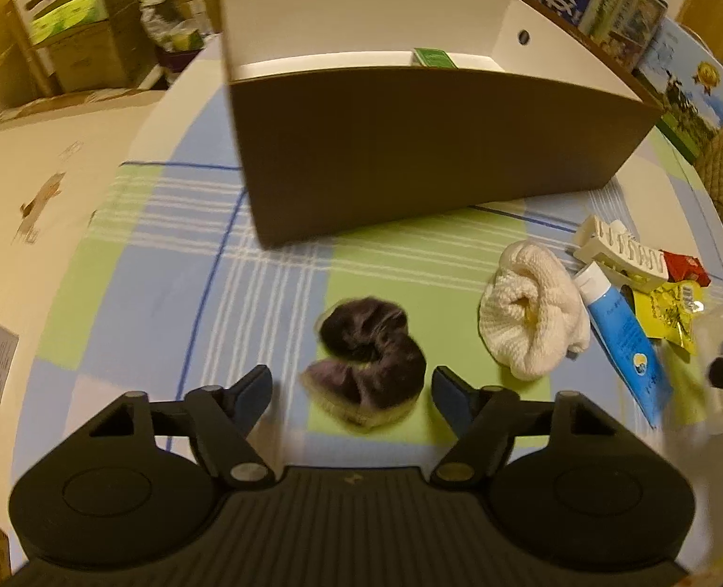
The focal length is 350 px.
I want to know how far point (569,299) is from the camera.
~16.2 cm
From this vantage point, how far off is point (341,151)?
~15.9 cm
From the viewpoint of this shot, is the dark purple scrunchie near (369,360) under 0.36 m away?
yes
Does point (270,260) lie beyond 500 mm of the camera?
no
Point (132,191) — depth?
~22.4 cm
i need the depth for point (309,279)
~21.0 cm
